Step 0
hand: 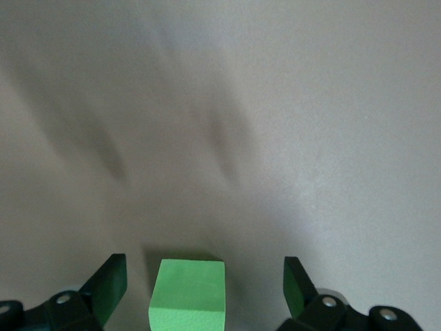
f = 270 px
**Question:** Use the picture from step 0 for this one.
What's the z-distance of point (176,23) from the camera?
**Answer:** That's 18.9cm.

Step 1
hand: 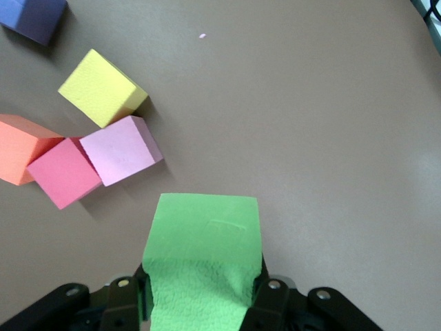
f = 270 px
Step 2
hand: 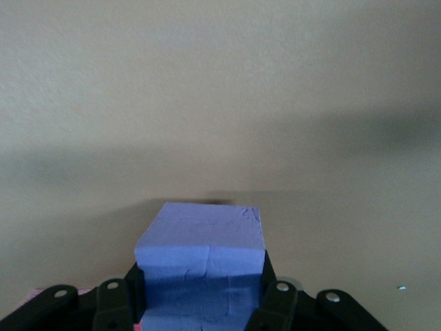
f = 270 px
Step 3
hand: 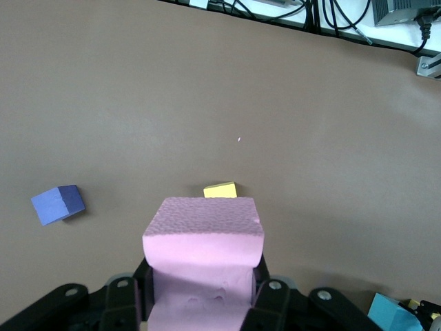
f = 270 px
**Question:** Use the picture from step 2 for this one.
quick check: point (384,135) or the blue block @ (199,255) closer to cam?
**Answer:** Going with the blue block @ (199,255).

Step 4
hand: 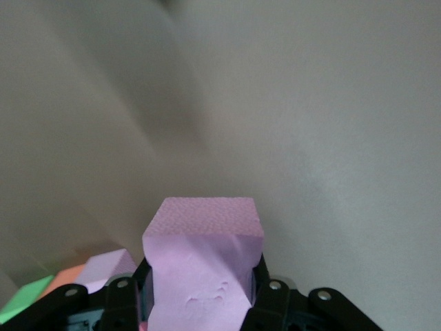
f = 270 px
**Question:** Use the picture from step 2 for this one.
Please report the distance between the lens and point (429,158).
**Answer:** I'd estimate 22.2cm.

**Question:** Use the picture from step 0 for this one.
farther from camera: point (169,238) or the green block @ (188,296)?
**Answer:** Point (169,238), I'd say.

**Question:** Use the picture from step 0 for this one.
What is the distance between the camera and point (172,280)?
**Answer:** It's about 21.8cm away.

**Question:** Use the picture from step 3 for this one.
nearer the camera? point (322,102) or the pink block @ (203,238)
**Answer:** The nearer one is the pink block @ (203,238).

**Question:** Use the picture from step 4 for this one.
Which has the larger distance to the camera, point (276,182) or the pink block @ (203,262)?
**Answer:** Point (276,182) is further away.

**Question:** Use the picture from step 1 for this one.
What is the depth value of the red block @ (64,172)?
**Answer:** Depth: 29.6cm.

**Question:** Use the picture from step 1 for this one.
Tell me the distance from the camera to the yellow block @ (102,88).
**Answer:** It's about 28.4cm away.

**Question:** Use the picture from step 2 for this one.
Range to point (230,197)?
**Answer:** The depth is 21.8cm.

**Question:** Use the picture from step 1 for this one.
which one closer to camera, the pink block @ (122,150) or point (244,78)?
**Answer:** The pink block @ (122,150), it seems.

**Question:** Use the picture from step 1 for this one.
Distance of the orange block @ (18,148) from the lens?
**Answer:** It's about 29.0cm away.

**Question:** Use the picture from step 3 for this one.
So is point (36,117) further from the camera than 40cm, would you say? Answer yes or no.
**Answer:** Yes

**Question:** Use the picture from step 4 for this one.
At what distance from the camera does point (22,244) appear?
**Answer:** Around 40.1cm.

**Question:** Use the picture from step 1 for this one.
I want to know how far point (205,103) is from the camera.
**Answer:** The depth is 35.5cm.

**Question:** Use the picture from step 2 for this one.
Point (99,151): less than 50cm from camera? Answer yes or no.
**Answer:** Yes

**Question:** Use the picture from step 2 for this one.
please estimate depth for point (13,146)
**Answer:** I'd say 19.8cm.

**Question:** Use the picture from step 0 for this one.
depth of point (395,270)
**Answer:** It's roughly 25.4cm from the lens.

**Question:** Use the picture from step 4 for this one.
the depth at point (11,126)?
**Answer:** It's 32.8cm away.

